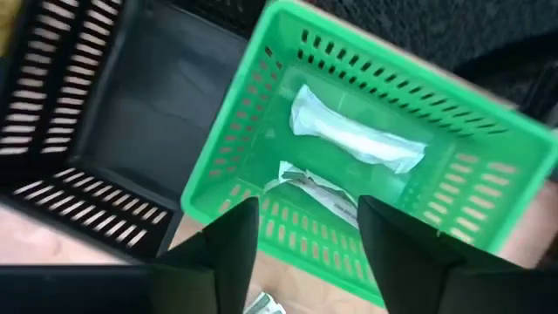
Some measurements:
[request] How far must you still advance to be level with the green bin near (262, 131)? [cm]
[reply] 8.4 cm
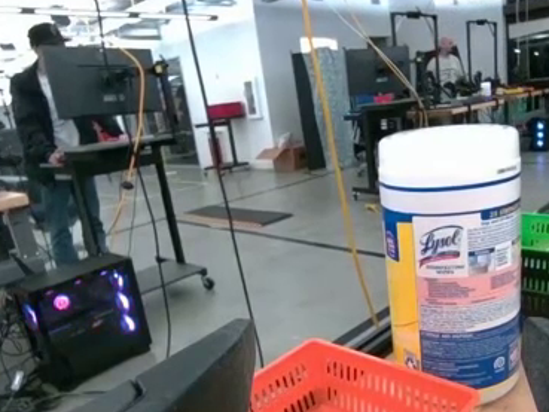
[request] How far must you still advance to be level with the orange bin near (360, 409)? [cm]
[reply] 21.6 cm
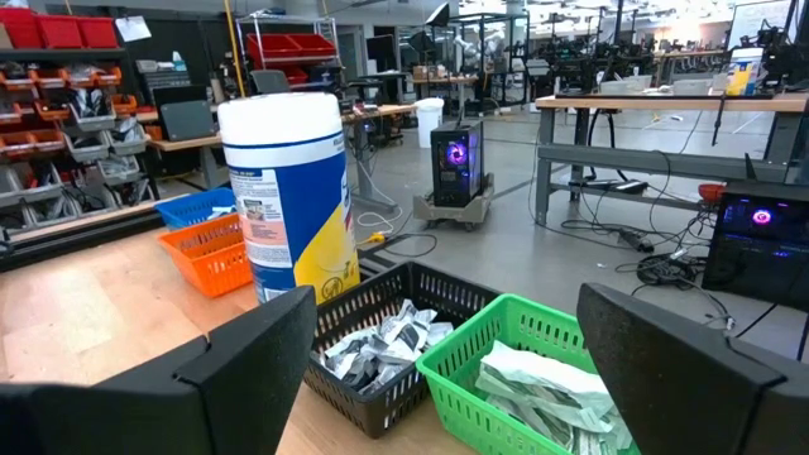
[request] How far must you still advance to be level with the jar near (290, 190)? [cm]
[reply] 24.3 cm
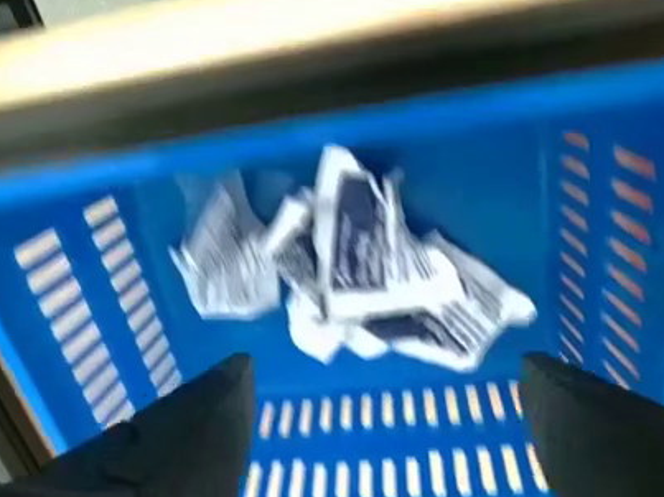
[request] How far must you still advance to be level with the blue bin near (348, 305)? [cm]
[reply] 4.8 cm
